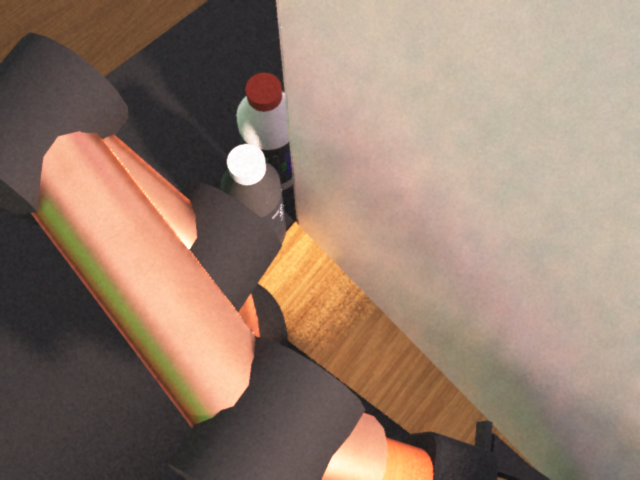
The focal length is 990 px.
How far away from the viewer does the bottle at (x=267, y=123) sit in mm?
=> 842 millimetres, roughly.
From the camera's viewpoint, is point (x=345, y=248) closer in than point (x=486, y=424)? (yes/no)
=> no
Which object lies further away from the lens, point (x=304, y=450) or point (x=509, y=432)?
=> Point (x=509, y=432) is more distant.
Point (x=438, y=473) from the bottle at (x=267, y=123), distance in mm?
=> I get 338 millimetres.
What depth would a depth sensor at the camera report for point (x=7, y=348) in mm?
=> I'd estimate 898 millimetres.
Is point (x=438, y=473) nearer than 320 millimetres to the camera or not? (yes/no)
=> no
